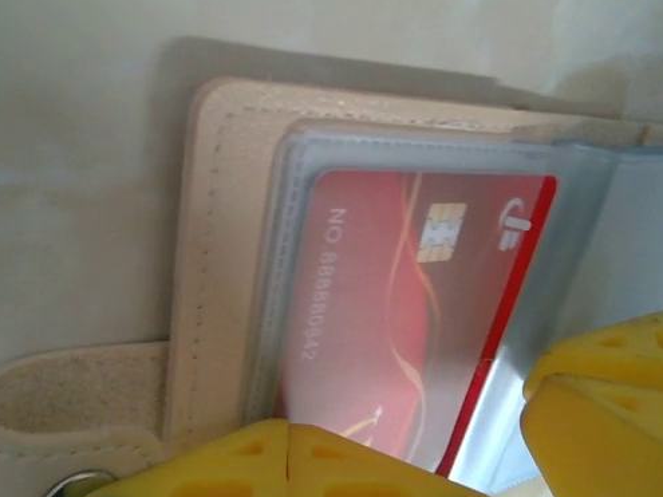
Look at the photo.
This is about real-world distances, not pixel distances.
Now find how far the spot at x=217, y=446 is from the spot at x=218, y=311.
roughly 0.021 m
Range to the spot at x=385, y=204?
roughly 0.084 m
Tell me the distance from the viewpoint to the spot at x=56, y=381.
roughly 0.074 m
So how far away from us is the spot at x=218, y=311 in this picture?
roughly 0.078 m
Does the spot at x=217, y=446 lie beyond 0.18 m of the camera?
no
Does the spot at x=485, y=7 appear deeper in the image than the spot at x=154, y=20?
yes
